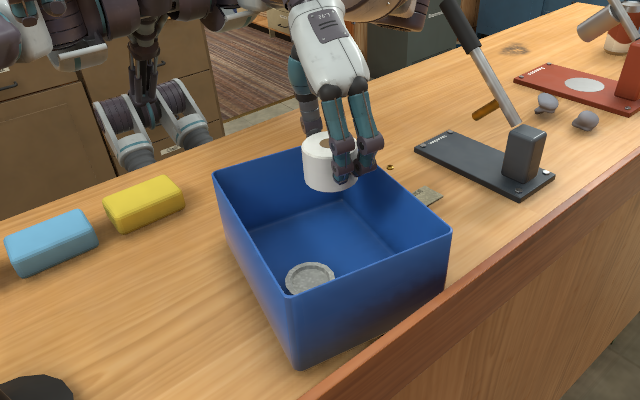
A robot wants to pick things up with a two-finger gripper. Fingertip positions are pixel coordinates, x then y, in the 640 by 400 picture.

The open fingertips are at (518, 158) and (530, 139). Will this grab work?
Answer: No

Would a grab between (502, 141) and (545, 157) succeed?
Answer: Yes

